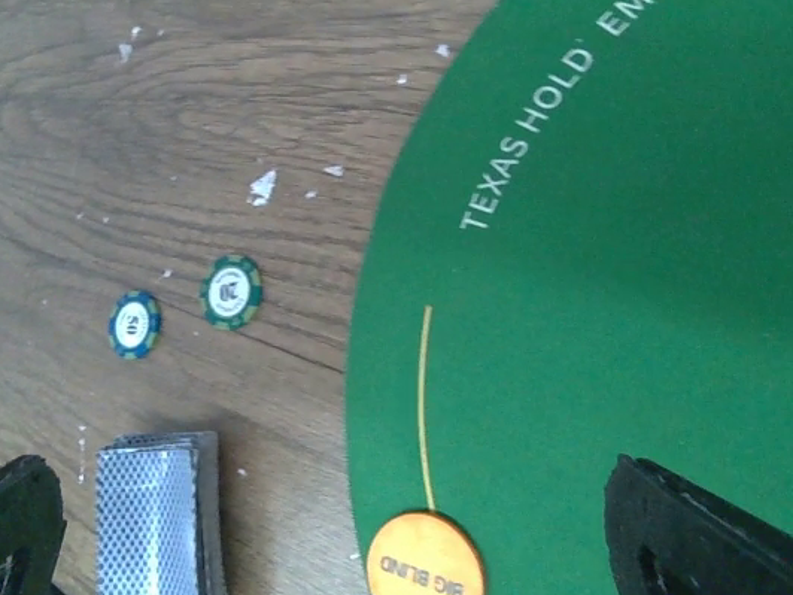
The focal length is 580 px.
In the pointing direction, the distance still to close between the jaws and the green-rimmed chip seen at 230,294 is 20 centimeters.
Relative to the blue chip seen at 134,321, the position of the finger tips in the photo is lower.
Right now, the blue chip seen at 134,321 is 27 centimeters from the gripper tips.
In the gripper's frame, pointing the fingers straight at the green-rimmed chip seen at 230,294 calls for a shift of 5 centimeters left and 6 centimeters down.
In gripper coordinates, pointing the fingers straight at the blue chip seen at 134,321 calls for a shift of 11 centimeters left and 9 centimeters down.
